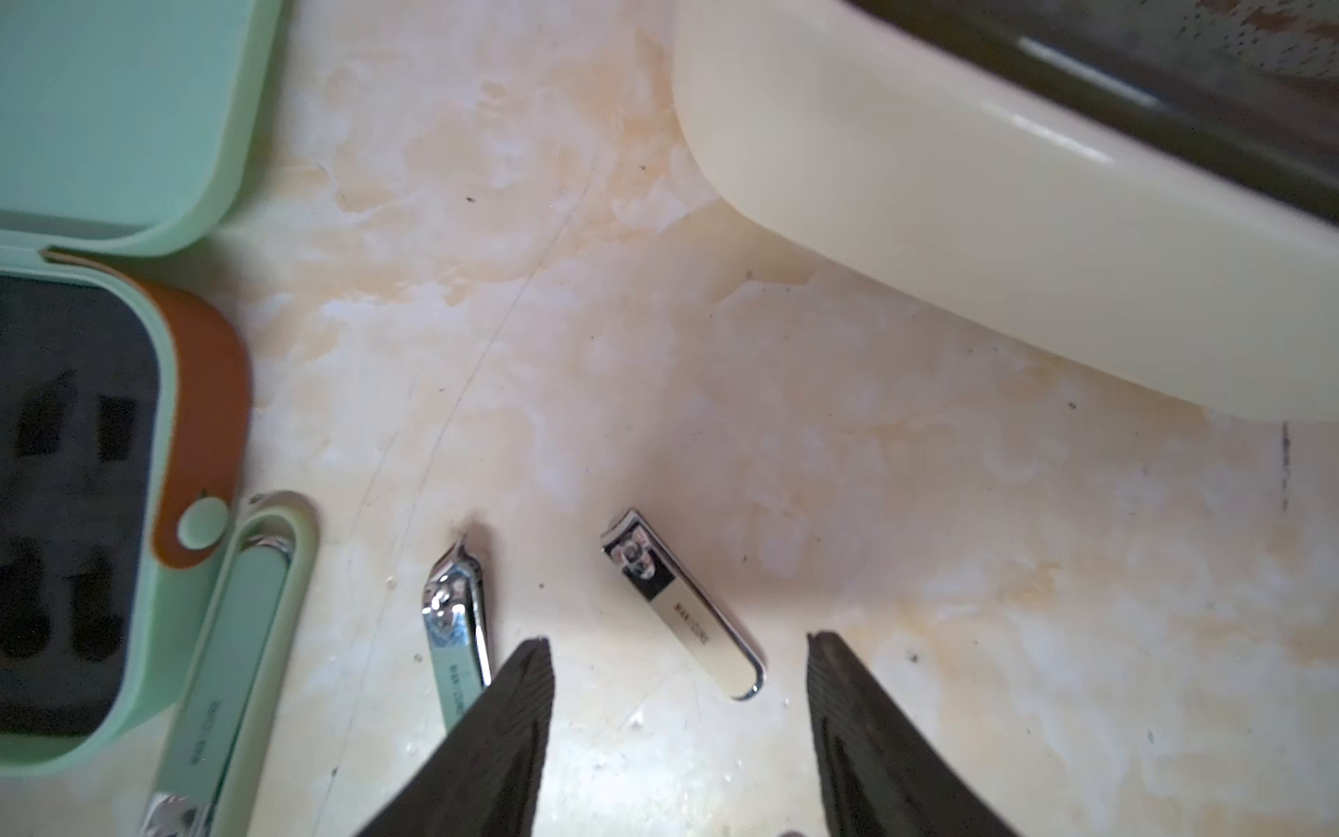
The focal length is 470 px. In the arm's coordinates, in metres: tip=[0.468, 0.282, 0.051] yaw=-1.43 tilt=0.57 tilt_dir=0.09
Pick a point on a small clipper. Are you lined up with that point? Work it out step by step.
Small clipper: at (639, 553)
Going straight down, the gripper lands at: (666, 622)
Offset right in the picture ≈ -0.009 m
Offset up in the picture ≈ 0.018 m
Picture right, in the arm's axes = (cos(yaw), sin(yaw)) = (cos(-1.43), sin(-1.43)) = (0.140, -0.990)
Picture up, in the arm's axes = (-sin(yaw), cos(yaw)) = (0.990, 0.140)
Move = offset right × picture right + offset up × picture up = -0.009 × (0.140, -0.990) + 0.018 × (0.990, 0.140) = (0.017, 0.011) m
Goal = tip + move = (0.468, 0.282) + (0.017, 0.011) = (0.485, 0.293) m
Length of the move = √(0.017² + 0.011²) = 0.02025 m
Lined up (within 0.02 m)? 0.02025 ≥ 0.02, so no
